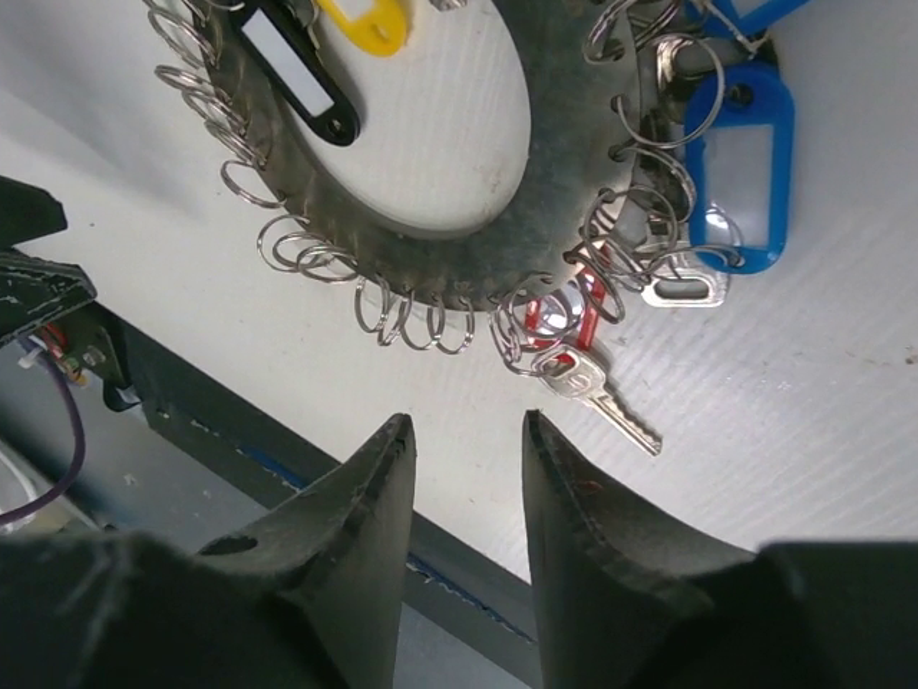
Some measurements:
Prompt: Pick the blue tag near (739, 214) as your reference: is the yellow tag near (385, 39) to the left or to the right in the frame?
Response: left

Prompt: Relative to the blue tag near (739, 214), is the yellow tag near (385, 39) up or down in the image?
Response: up

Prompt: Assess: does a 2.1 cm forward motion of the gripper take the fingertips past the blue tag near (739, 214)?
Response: no

